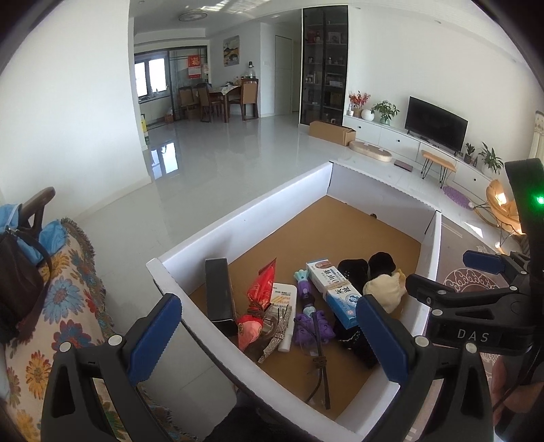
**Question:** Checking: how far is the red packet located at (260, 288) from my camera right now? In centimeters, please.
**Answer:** 23.6 centimeters

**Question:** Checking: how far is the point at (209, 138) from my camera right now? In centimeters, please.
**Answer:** 282.9 centimeters

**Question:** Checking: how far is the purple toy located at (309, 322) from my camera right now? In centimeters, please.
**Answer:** 26.3 centimeters

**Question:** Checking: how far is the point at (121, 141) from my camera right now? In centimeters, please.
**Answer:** 130.6 centimeters

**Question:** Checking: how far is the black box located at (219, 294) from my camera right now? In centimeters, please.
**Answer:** 25.4 centimeters

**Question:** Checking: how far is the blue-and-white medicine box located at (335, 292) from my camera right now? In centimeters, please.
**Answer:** 26.6 centimeters

